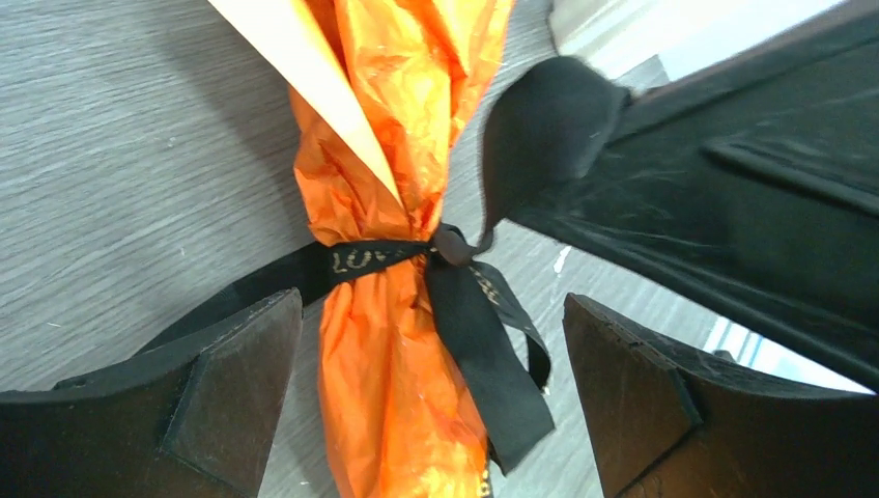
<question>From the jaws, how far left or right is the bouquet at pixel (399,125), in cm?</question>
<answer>1.1 cm left.</answer>
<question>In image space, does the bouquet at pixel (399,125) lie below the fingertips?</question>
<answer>No.</answer>
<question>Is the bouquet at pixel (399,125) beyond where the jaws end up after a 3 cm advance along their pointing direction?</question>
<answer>Yes.</answer>
